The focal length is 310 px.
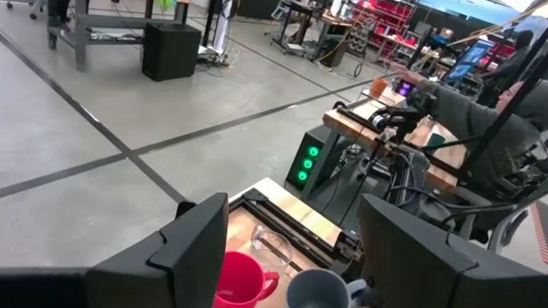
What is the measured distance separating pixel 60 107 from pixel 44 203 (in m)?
1.13

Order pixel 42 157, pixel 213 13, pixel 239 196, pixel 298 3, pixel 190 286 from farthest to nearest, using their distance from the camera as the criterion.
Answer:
pixel 298 3, pixel 213 13, pixel 42 157, pixel 239 196, pixel 190 286

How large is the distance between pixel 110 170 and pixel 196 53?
2.21 m

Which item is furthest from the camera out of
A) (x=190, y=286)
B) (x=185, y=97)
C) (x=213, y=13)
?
(x=213, y=13)

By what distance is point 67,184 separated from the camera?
1871 mm

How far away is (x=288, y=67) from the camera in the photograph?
226.13 inches

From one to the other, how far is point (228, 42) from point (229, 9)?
4.246 ft

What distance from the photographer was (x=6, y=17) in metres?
3.59

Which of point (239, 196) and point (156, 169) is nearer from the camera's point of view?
point (239, 196)

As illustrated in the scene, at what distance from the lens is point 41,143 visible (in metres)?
2.10

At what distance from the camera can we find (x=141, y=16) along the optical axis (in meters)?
3.60

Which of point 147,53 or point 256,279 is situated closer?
point 256,279

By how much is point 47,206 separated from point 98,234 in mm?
348

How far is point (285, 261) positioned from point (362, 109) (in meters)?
1.48

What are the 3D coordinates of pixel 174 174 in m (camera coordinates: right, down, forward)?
(-0.744, 0.153, 2.295)

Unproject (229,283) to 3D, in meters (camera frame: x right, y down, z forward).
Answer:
(-0.070, 0.204, 0.480)

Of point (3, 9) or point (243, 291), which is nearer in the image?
point (243, 291)

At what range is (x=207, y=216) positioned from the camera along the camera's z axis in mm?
83

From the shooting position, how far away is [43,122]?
7.495 ft

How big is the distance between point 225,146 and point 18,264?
1738 millimetres

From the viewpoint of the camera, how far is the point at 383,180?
9.590 ft

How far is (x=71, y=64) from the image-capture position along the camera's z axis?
125.37 inches

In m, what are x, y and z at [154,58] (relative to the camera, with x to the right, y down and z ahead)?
(-1.325, -1.060, 3.396)
